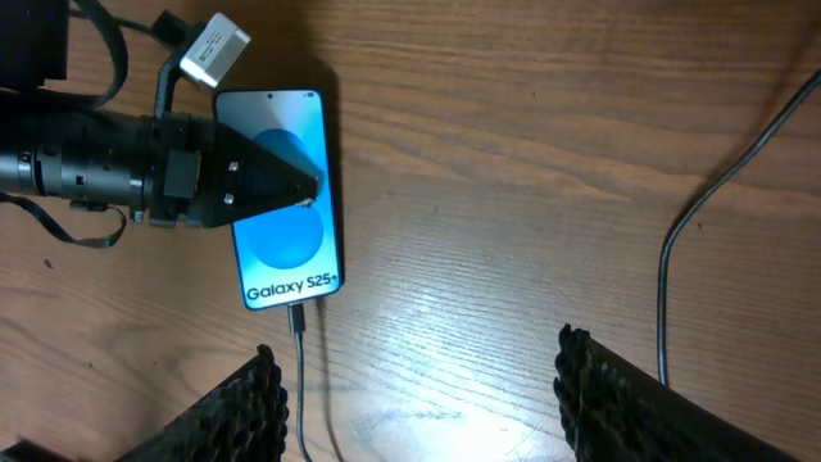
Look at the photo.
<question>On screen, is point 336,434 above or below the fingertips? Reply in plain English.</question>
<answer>Point 336,434 appears below the fingertips in the image.</answer>
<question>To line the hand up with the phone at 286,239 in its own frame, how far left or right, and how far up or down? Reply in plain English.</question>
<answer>The alignment correction needed for the phone at 286,239 in the tool frame is 9.0 centimeters left and 6.3 centimeters down.</answer>
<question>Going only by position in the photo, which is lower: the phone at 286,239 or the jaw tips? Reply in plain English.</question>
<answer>The jaw tips are lower in the photo.</answer>
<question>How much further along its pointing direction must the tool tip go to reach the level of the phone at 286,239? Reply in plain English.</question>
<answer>The axial distance from the jaws to the phone at 286,239 is 20.4 centimeters.</answer>
